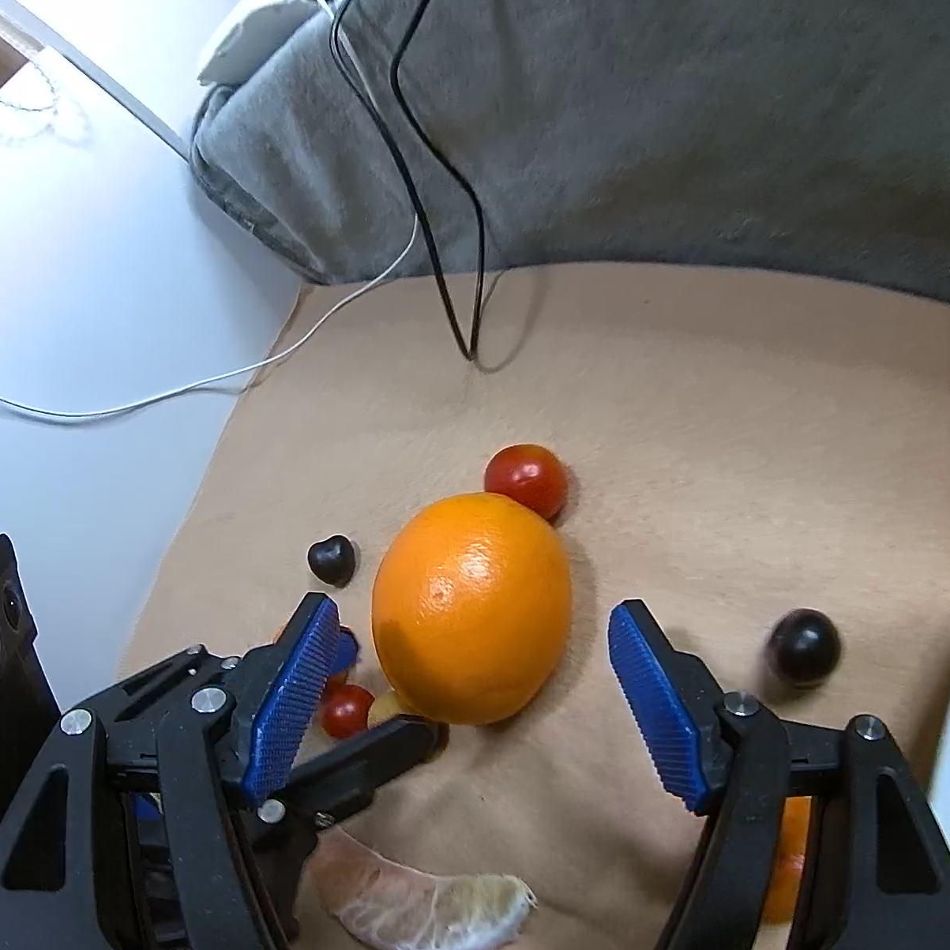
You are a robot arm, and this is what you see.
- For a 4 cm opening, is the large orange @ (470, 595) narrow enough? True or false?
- False.
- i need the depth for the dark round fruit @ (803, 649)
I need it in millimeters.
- 101 mm.
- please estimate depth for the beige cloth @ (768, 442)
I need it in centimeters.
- 14.7 cm.
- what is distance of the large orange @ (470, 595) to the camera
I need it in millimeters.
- 127 mm.
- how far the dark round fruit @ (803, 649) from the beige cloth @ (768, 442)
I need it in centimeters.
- 7.6 cm.
